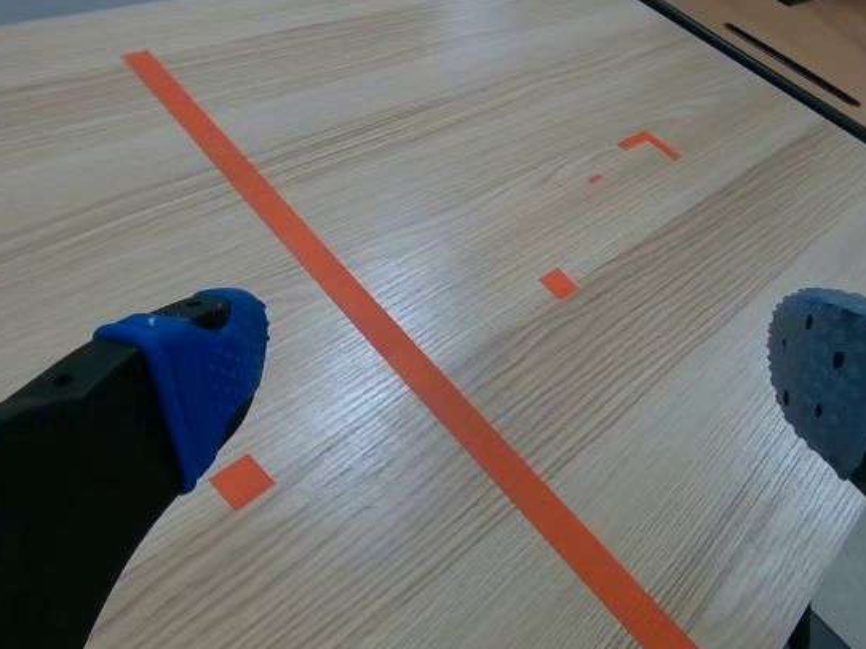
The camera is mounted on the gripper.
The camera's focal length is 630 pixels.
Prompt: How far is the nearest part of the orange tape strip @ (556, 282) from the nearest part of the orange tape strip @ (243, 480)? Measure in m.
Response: 0.198 metres

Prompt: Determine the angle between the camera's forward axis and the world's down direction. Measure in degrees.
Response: 38 deg

